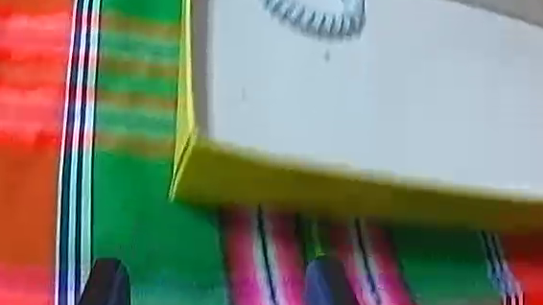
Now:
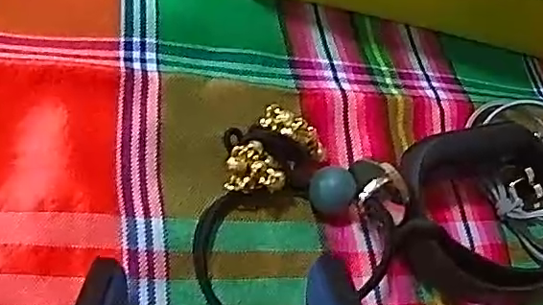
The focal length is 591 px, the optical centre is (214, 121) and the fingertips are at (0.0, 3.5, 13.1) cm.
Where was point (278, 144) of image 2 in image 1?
out of view
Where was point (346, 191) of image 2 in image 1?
out of view
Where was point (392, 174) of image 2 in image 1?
out of view
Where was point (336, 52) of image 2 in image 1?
[276, 265]
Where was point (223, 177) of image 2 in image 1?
out of view
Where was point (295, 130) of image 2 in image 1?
out of view
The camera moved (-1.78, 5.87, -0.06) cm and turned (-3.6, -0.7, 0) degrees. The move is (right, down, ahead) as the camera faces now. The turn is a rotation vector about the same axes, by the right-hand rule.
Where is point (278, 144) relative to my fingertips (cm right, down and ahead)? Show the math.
Same point in image 1: out of view, so can't triangulate
Depth by eye ≈ 15.7 cm
Right of the camera = (x - centre x) * depth / focal length = (278 - 214) * 15.7 / 591 = 1.7 cm
Down from the camera = (y - centre y) * depth / focal length = (144 - 121) * 15.7 / 591 = 0.6 cm
Offset = (right, down, depth) - fingertips = (1.7, 0.6, 15.7) - (0.0, 3.5, 13.1) = (1.7, -2.9, 2.6) cm
Between the fingers? no
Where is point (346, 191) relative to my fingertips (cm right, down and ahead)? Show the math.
Same point in image 1: out of view, so can't triangulate
Depth by eye ≈ 15.5 cm
Right of the camera = (x - centre x) * depth / focal length = (346 - 214) * 15.5 / 591 = 3.5 cm
Down from the camera = (y - centre y) * depth / focal length = (191 - 121) * 15.5 / 591 = 1.8 cm
Offset = (right, down, depth) - fingertips = (3.5, 1.8, 15.5) - (0.0, 3.5, 13.1) = (3.5, -1.7, 2.4) cm
Between the fingers? no
